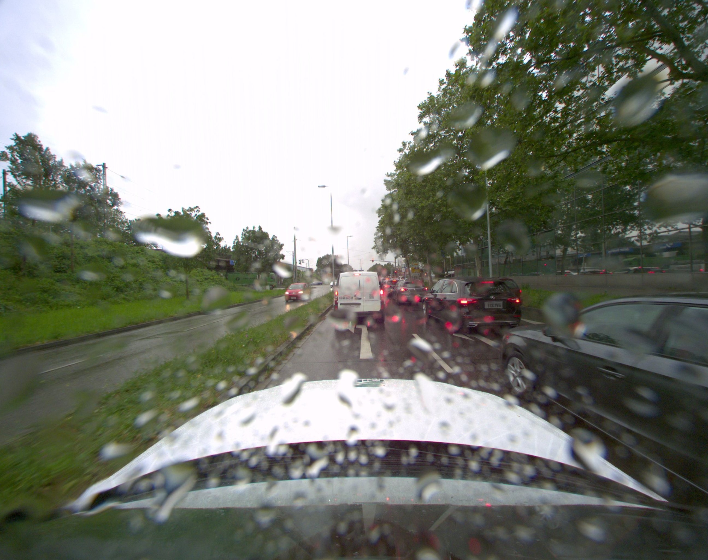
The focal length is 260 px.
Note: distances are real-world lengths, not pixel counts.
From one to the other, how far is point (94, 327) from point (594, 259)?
31.1 metres

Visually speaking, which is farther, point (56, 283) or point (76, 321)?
point (56, 283)

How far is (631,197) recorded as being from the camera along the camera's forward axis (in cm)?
2266

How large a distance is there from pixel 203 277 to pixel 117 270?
10.2 m

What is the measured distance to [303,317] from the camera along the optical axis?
9153 mm

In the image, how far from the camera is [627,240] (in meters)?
18.2

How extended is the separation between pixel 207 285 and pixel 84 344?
79.2 feet

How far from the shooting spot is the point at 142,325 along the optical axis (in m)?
11.5

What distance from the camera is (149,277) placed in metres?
24.2

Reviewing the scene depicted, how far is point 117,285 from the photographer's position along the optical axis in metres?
19.1

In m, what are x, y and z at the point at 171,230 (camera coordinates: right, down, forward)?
(-13.81, -3.51, 19.51)

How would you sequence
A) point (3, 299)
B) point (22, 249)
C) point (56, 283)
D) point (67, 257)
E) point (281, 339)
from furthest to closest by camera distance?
1. point (67, 257)
2. point (56, 283)
3. point (22, 249)
4. point (3, 299)
5. point (281, 339)

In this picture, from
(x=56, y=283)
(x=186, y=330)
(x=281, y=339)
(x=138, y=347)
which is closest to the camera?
(x=281, y=339)

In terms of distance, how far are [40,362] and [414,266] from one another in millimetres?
43479

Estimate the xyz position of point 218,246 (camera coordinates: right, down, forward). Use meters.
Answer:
(-11.84, -2.68, 22.36)

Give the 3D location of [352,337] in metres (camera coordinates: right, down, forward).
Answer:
(-0.20, 1.89, 8.66)

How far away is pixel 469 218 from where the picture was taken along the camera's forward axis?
21.5 metres

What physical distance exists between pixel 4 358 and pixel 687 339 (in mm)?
13070

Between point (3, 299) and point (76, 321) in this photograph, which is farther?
point (3, 299)

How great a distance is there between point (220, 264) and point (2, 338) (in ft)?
157

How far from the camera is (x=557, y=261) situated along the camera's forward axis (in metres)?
24.9

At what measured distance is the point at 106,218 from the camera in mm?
19357
